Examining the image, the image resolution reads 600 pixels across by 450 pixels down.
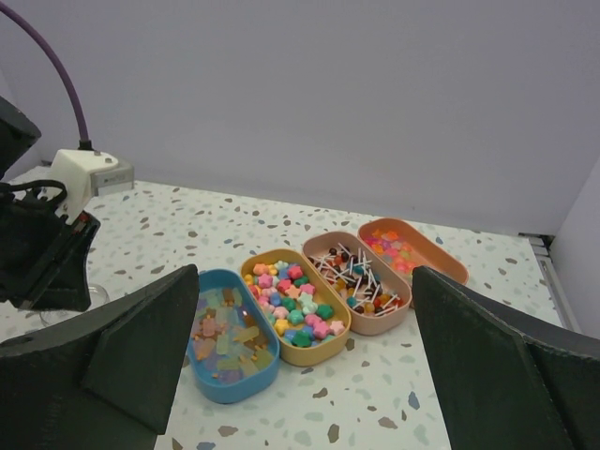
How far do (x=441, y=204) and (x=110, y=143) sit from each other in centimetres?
73.9

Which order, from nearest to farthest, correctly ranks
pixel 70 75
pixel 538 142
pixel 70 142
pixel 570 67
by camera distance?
pixel 570 67
pixel 538 142
pixel 70 75
pixel 70 142

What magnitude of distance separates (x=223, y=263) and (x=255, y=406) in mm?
256

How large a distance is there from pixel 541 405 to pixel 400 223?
1.973 ft

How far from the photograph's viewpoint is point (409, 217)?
762mm

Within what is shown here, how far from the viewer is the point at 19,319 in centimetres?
51.3

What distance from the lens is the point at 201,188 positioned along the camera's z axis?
0.843 meters

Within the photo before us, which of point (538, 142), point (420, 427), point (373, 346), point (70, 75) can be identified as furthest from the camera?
point (70, 75)

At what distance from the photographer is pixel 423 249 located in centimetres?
62.6

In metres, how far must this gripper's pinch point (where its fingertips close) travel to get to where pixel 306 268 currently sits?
0.417

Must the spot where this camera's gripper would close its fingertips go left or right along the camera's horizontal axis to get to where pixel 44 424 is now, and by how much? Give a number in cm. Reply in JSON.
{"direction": "left", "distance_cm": 4.6}

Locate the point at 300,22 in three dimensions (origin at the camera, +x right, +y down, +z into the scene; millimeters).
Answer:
(-11, -340, 600)

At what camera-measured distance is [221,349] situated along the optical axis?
1.543 ft

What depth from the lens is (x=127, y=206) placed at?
747 millimetres

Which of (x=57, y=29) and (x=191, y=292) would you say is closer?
(x=191, y=292)

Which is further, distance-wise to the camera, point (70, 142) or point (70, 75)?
point (70, 142)

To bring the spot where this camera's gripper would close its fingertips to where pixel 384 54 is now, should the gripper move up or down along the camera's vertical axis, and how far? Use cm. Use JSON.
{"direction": "up", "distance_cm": 30.5}

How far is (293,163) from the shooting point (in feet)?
2.472

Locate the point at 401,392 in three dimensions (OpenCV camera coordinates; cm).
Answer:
(11.3, 19.3, 43.9)

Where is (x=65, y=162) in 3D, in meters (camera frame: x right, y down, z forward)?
(-0.211, -0.059, 0.318)

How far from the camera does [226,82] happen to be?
2.261 feet

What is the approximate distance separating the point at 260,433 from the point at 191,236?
381 mm

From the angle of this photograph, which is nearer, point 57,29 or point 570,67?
point 570,67

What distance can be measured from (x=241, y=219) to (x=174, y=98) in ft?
0.915

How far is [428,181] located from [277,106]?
320 mm

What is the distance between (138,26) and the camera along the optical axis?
0.668 m

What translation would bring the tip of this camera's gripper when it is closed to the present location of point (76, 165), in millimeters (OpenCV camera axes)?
(-197, -74, 164)
